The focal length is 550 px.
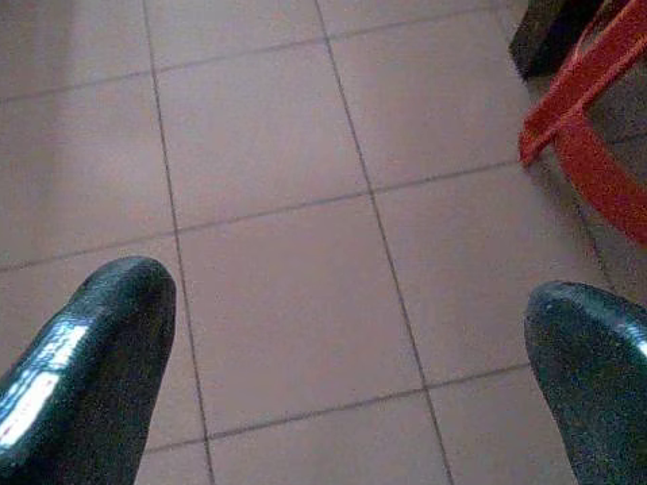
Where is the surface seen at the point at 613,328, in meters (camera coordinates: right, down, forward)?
(0.040, 0.012, 0.076)

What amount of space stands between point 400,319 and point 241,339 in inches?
8.51

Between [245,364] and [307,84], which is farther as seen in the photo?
[307,84]

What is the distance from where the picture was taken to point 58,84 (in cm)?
87.6

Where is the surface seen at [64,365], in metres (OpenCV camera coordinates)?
(-0.031, 0.015, 0.064)

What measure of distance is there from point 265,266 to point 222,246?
2.74 inches

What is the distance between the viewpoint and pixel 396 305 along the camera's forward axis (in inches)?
29.69

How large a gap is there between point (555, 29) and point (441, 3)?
0.684 ft

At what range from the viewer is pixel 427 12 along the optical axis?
91.1 centimetres

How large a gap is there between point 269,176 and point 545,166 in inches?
16.12

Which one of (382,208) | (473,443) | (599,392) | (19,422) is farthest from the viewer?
(382,208)

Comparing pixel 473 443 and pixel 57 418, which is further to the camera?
pixel 473 443

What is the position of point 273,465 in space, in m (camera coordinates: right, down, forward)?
(-0.063, 0.280, 0.680)

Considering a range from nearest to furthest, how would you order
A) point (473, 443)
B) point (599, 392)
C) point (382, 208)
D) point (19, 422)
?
1. point (19, 422)
2. point (599, 392)
3. point (473, 443)
4. point (382, 208)

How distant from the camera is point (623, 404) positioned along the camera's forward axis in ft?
0.237

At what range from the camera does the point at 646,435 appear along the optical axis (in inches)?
2.66

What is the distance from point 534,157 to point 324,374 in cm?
43.4

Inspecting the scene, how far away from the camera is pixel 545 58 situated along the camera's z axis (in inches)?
33.04

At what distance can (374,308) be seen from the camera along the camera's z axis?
2.466 feet

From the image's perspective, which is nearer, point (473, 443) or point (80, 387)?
point (80, 387)

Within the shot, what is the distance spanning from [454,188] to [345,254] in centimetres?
19.6

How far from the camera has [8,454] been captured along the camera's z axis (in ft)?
0.179

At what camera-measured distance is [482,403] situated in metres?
0.702
